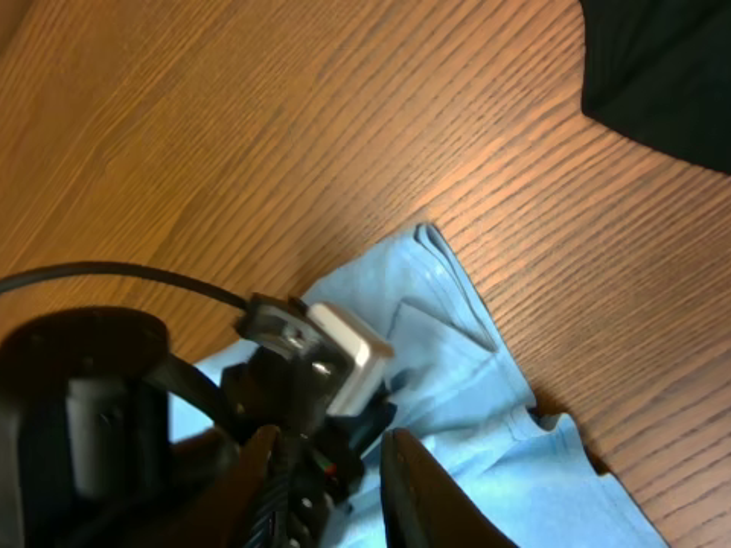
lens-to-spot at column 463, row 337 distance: 31.4 centimetres.
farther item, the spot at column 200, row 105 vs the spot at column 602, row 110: The spot at column 200, row 105.
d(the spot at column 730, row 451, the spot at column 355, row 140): 27.7 centimetres.
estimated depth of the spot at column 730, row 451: 27.3 centimetres.
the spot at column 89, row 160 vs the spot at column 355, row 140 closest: The spot at column 355, row 140.
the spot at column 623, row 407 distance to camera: 28.8 centimetres.
